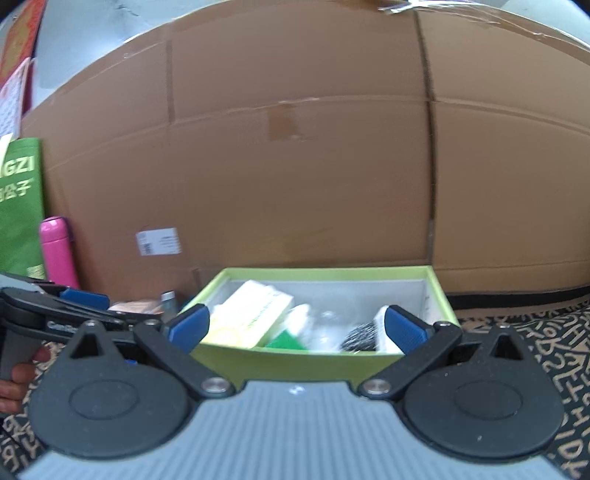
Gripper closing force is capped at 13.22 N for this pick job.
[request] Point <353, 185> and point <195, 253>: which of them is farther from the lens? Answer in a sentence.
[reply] Out of point <353, 185> and point <195, 253>, the one further from the camera is point <195, 253>.
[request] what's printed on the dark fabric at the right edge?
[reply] It has light-coloured lettering printed all over it.
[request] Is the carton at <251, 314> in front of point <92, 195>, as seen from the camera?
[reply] Yes
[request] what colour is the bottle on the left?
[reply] pink
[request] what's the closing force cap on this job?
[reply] The closing force is capped at 13.22 N.
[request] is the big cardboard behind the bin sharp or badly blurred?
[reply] fairly sharp, no bad blur
